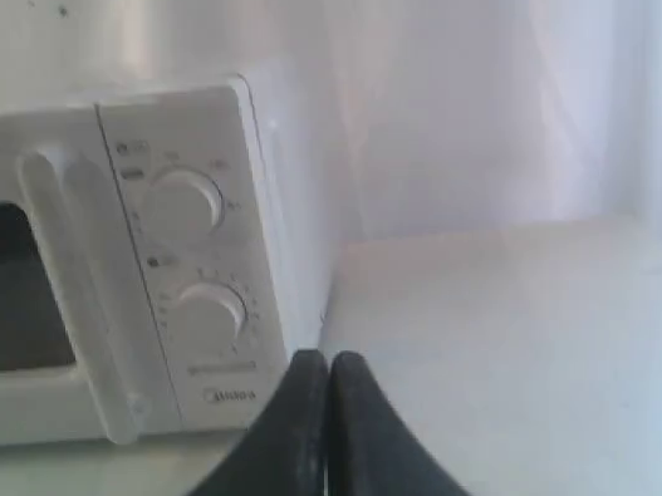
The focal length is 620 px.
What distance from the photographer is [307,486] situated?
7.3 cm

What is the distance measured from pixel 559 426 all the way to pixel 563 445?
0.017 metres

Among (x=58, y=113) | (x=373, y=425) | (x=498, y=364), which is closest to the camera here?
(x=373, y=425)

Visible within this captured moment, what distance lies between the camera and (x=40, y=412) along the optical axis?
0.429 meters

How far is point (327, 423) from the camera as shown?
9.3 centimetres

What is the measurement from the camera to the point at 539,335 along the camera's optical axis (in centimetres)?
47.9

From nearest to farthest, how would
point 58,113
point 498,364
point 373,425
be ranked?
point 373,425
point 58,113
point 498,364

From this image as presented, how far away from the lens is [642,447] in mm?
357

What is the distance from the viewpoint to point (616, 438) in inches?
14.45

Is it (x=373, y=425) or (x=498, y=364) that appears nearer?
(x=373, y=425)

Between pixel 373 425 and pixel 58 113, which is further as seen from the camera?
pixel 58 113

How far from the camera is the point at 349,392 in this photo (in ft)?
0.323

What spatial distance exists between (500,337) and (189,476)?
0.251 meters

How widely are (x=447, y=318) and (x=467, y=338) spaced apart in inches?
1.45

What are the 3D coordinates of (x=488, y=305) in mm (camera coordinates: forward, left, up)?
(534, -135, -49)

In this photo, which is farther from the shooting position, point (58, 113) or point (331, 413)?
point (58, 113)

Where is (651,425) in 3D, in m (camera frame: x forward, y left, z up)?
(0.373, -0.189, -0.104)

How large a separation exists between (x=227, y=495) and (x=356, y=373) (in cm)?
4.0

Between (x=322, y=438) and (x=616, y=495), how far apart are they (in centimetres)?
30.2

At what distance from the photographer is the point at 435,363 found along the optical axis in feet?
1.537

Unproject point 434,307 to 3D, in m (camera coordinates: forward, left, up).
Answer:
(0.548, -0.091, -0.052)

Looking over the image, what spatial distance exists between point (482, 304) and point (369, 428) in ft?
1.528

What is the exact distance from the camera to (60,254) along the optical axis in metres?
0.351
